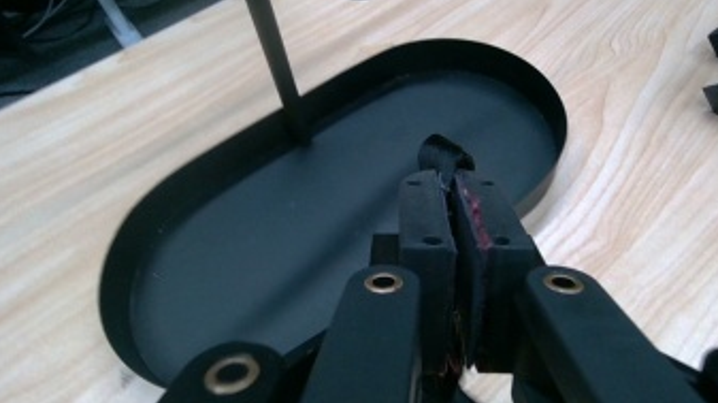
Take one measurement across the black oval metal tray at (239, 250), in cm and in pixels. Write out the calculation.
Physical size ≈ 30.0 cm
Edge pixels: (106, 335), (542, 75)
Size in pixels = sqrt((542 - 106)^2 + (335 - 75)^2) = 508 px
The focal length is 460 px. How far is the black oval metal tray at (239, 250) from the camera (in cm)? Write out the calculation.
Depth = focal length * physical size / size in pixels = 460 * 30.0 / 508 = 27.2 cm
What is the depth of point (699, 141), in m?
0.31
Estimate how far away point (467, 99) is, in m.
0.34
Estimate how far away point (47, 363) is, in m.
0.25
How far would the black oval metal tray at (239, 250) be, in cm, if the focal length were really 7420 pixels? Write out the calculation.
Depth = focal length * physical size / size in pixels = 7420 * 30.0 / 508 = 438.2 cm
